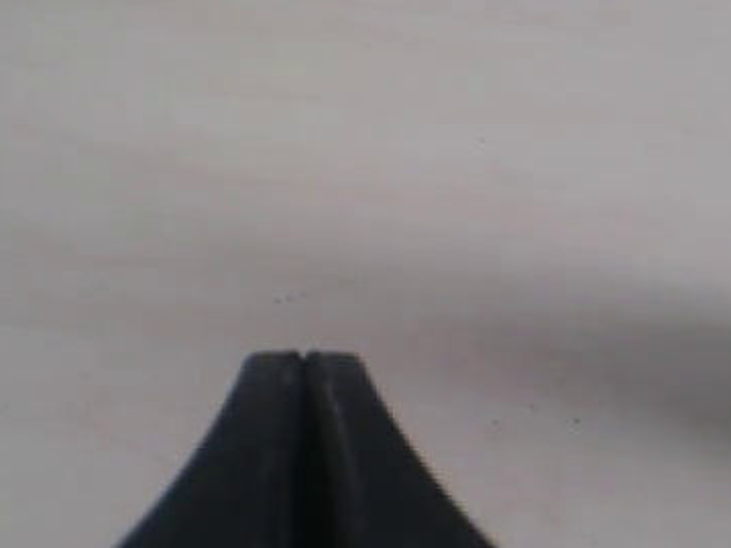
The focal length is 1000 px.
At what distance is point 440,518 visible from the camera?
0.277ft

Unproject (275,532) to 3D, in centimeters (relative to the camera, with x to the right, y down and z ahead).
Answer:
(-0.7, 2.0, 8.2)

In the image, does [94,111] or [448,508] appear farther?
[94,111]

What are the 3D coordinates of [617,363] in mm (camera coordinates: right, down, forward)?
(92, 32, 383)

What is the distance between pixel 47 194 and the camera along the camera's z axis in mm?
410

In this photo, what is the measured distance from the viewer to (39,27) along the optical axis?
51.0 centimetres

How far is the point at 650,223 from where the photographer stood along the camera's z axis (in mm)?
451

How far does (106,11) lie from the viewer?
0.533 meters

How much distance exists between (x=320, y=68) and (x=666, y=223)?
188mm

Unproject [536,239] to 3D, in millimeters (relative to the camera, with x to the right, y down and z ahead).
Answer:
(72, -15, 432)

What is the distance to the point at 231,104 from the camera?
47.9cm

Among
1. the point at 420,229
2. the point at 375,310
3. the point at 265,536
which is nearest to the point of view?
the point at 265,536

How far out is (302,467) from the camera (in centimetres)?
9.7

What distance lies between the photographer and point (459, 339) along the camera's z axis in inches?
15.01

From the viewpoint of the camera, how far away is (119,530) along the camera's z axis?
0.993ft

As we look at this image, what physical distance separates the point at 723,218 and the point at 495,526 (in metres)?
0.209

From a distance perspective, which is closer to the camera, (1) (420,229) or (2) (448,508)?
(2) (448,508)

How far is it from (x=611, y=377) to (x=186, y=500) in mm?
311

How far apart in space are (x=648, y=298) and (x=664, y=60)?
0.214 metres

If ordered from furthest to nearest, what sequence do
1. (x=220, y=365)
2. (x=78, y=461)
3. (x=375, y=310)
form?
(x=375, y=310), (x=220, y=365), (x=78, y=461)

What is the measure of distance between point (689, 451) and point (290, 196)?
0.184m

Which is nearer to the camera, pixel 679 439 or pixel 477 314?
pixel 679 439

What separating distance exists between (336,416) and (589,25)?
21.23 inches
